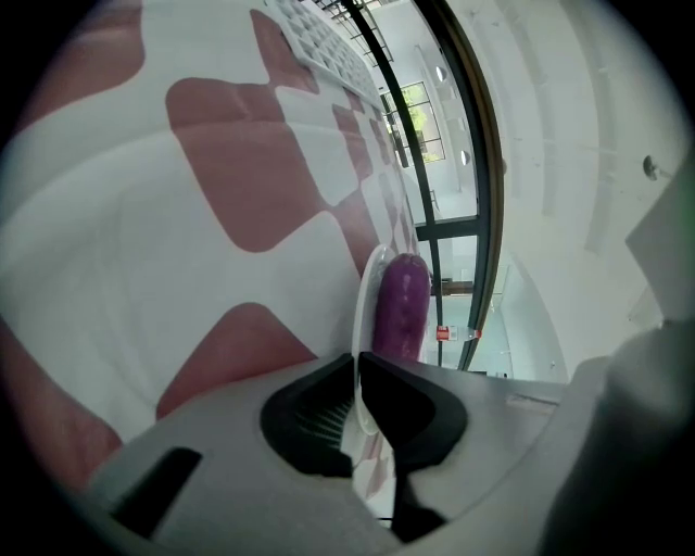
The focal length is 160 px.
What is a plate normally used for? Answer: A plate is normally used for holding or serving food.
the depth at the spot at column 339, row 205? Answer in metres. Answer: 0.116m
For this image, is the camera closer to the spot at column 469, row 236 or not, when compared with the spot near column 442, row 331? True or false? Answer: true
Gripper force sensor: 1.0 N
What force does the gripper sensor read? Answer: The gripper force sensor reads 1.0 N.
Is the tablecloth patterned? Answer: Yes, the tablecloth has a pattern on it.
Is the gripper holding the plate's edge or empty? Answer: The gripper's jaws are at the plate's edge, with the plate between them.
